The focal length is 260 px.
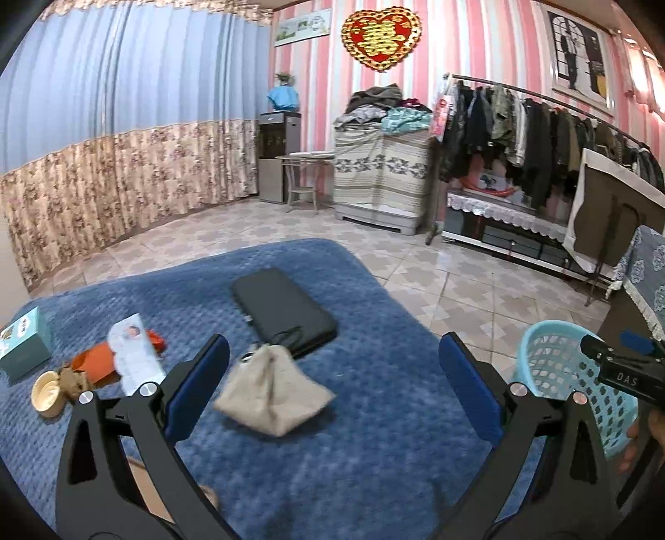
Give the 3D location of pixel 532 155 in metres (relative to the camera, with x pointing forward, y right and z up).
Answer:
(1.205, 1.326, 0.725)

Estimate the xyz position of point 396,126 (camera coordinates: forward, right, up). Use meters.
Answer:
(1.628, 0.464, 1.003)

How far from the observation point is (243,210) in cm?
248.3

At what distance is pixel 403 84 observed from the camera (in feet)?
6.146

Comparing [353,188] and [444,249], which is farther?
[353,188]

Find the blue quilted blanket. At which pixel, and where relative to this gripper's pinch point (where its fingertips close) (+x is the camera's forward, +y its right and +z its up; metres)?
[374, 457], offset (0.025, 0.032, -0.114)

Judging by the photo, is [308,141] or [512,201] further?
[308,141]

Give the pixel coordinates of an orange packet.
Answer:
(97, 366)

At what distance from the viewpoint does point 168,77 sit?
1.498 m

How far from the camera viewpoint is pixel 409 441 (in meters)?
0.166

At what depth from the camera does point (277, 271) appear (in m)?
0.364

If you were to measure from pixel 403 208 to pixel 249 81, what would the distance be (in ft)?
7.295

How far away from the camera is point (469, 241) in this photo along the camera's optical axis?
70.39 inches

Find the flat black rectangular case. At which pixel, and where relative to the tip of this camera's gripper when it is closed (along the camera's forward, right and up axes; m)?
(285,312), offset (0.160, -0.054, -0.020)

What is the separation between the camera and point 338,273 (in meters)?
0.390

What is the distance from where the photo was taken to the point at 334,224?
213.7 centimetres

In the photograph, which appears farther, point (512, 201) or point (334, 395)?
point (512, 201)

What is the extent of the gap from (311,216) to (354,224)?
420 mm

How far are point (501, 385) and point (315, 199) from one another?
2.423m

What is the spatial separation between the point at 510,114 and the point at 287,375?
75.21 inches
